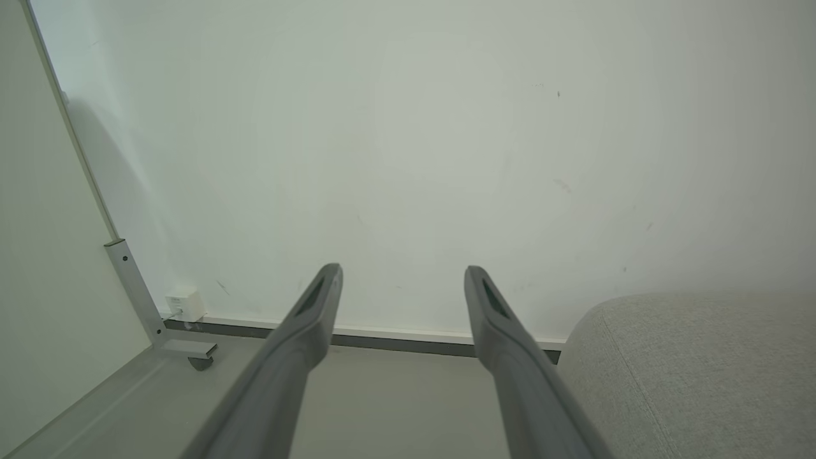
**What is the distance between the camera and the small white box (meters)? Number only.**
0.922

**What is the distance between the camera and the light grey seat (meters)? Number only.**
0.284

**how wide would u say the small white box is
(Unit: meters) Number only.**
0.097

